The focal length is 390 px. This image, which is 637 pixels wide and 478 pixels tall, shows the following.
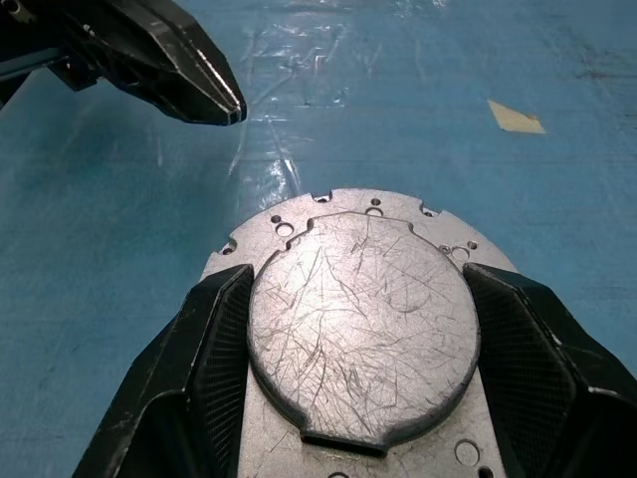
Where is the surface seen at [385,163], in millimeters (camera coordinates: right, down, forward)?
(35, -37, 190)

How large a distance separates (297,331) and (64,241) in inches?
4.94

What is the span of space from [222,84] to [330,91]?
0.415 ft

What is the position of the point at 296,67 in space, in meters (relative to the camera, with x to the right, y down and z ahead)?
(-0.011, -0.107, 0.240)

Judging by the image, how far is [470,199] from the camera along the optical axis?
0.178 meters

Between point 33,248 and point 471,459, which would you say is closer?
point 471,459

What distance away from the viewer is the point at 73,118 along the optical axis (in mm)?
204

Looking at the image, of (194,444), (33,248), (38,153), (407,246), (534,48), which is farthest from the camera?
(534,48)

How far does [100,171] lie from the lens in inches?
7.13

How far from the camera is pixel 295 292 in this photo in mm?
88

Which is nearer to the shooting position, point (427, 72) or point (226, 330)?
point (226, 330)

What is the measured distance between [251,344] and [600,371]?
61 mm

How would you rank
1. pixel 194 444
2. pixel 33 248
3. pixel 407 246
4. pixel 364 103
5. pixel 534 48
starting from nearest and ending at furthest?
1. pixel 194 444
2. pixel 407 246
3. pixel 33 248
4. pixel 364 103
5. pixel 534 48

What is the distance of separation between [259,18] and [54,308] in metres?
0.235

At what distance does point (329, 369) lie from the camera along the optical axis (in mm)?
76

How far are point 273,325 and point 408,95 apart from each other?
190mm

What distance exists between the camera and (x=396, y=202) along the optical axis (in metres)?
0.116

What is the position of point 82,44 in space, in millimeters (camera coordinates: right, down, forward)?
(-75, -64, 126)

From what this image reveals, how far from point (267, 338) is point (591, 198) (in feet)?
0.585

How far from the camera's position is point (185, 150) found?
19.1 centimetres

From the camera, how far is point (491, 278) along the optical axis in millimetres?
87

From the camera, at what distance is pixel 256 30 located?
267 millimetres

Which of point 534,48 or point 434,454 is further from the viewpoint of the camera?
point 534,48
